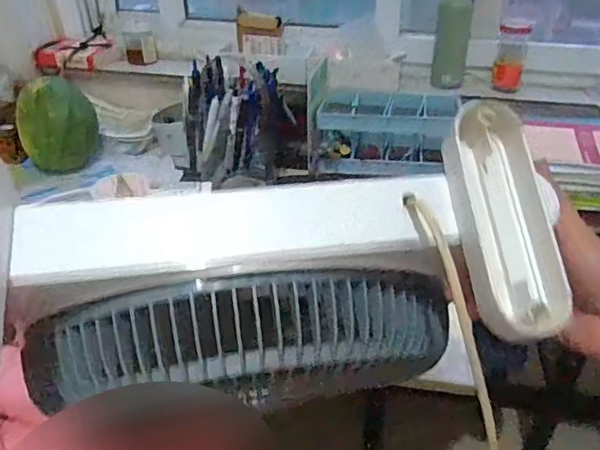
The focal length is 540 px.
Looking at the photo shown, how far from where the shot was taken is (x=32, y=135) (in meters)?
1.02

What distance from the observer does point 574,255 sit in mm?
343

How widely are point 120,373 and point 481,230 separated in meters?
0.26

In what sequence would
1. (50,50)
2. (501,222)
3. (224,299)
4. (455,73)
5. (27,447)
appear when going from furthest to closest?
1. (50,50)
2. (455,73)
3. (27,447)
4. (224,299)
5. (501,222)

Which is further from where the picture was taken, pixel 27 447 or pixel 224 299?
pixel 27 447

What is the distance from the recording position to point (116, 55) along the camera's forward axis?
1230 mm

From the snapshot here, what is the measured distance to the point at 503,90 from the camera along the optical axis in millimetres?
1094

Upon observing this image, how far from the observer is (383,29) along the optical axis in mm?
1122

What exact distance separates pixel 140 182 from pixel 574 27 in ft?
3.62

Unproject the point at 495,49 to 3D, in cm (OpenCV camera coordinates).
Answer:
(40.2, -36.1, 108.4)

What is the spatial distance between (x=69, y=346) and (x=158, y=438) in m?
0.42

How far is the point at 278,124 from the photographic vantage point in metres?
0.98

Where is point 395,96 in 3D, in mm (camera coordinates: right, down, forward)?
(188, -250, 1038)

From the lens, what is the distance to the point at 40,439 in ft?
2.13

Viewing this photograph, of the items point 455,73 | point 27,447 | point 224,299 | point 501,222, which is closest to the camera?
point 501,222

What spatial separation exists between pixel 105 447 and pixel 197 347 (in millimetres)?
408

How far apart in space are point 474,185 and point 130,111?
1.04m

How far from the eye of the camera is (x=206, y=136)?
2.928 ft

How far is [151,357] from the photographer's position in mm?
378

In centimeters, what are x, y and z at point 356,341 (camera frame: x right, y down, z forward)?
(4.4, 8.8, 40.8)

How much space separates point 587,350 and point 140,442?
58.6 centimetres

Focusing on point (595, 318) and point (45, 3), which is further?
point (45, 3)

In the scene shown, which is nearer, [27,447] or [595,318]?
[595,318]
